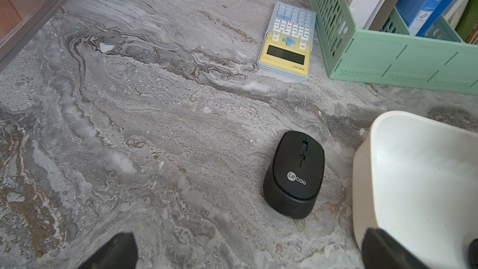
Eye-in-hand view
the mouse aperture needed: 5.6cm
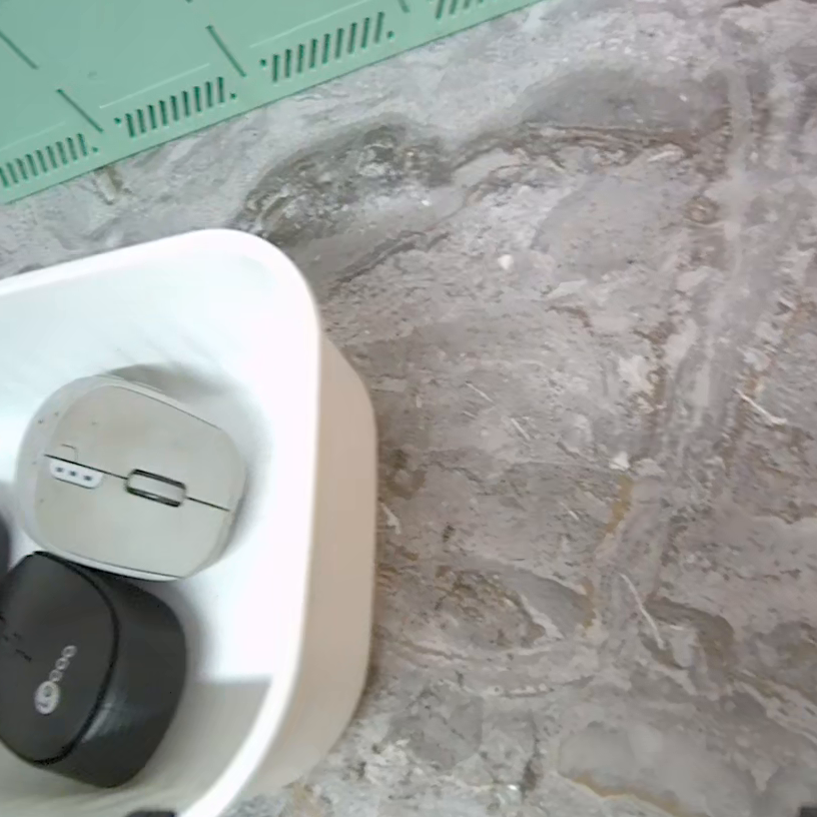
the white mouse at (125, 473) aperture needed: 8.3cm
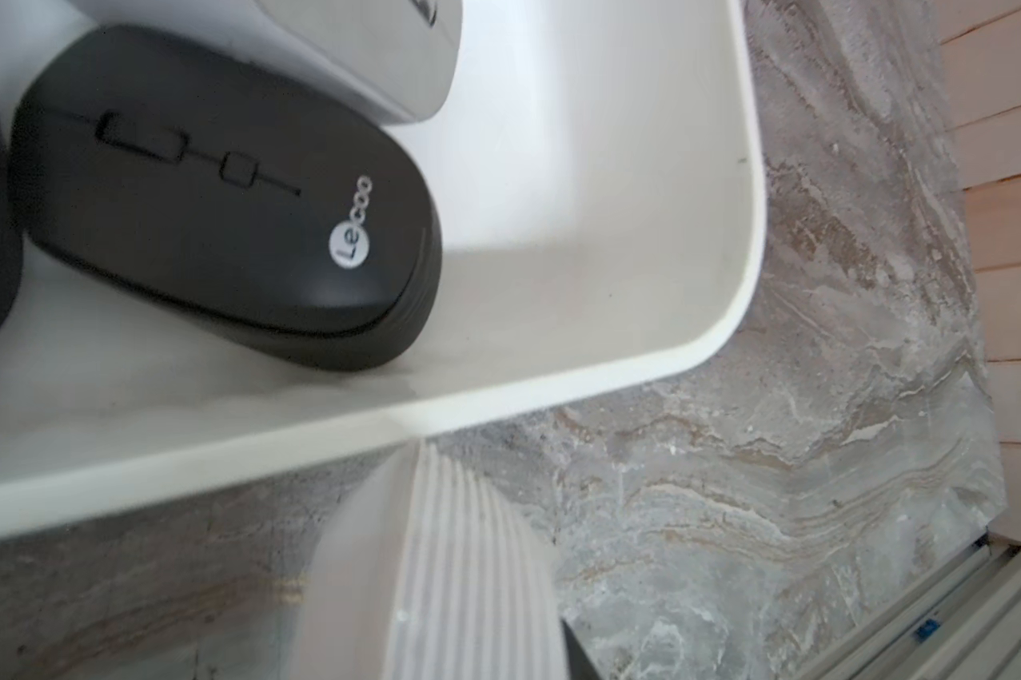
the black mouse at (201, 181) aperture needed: 5.3cm
